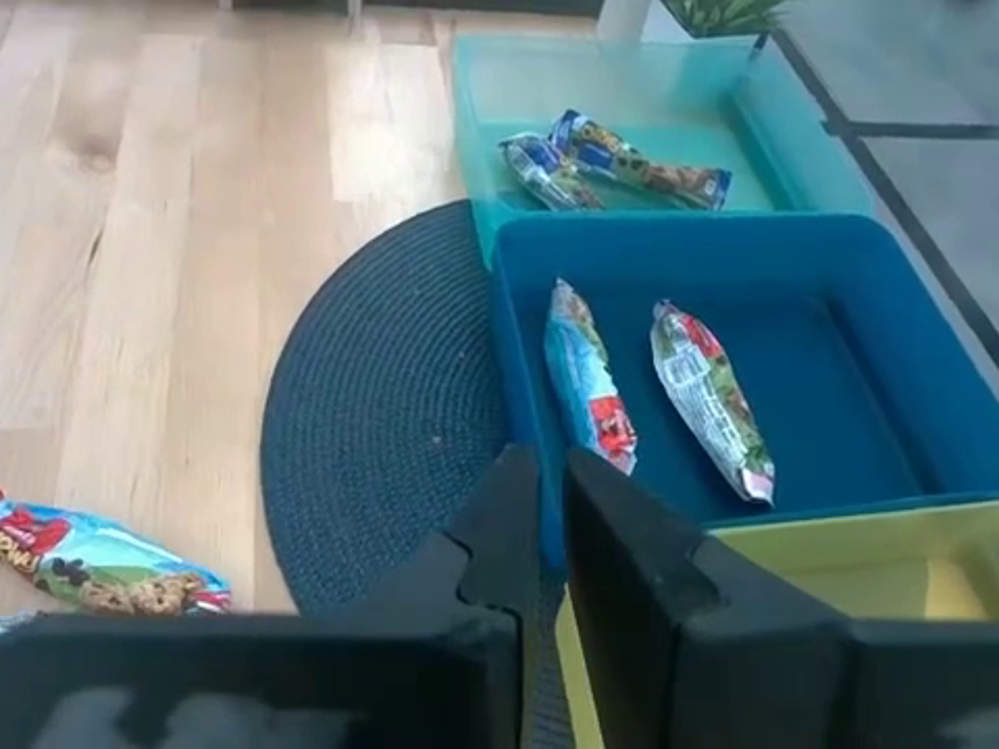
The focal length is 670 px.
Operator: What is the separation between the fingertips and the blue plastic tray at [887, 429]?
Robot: 15.9 inches from the fingertips.
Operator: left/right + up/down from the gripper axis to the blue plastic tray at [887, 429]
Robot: Move the gripper 9.8 inches to the right and 5.1 inches down.
